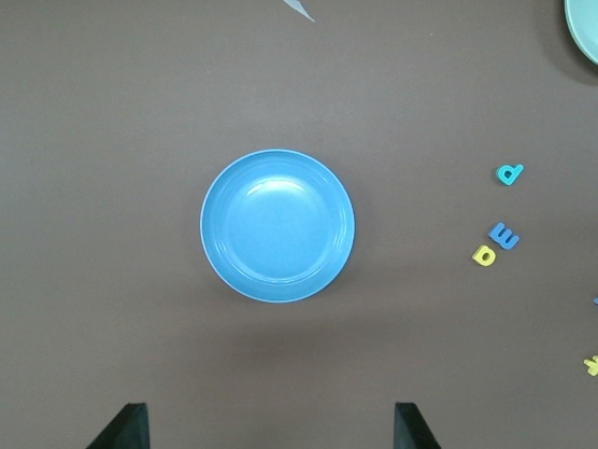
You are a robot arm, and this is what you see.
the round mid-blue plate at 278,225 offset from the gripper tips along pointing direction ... 39.5 centimeters
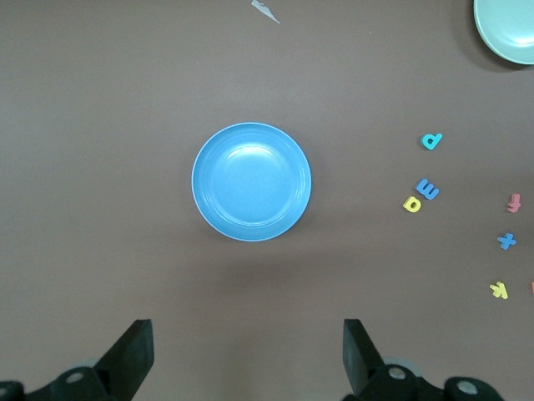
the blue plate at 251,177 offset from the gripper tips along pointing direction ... 39.5 centimeters
